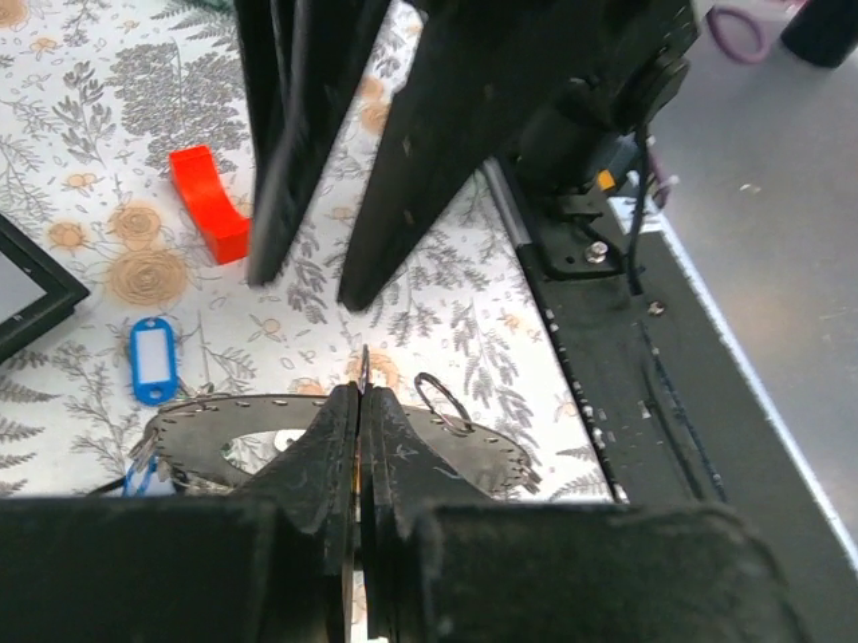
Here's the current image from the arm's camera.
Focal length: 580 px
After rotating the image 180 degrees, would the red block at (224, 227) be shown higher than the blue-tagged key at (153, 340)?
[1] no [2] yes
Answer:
[1] no
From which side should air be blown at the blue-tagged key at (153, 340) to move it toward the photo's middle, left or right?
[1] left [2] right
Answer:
[1] left
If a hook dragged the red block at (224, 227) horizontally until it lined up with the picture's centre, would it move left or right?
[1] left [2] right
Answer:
[2] right
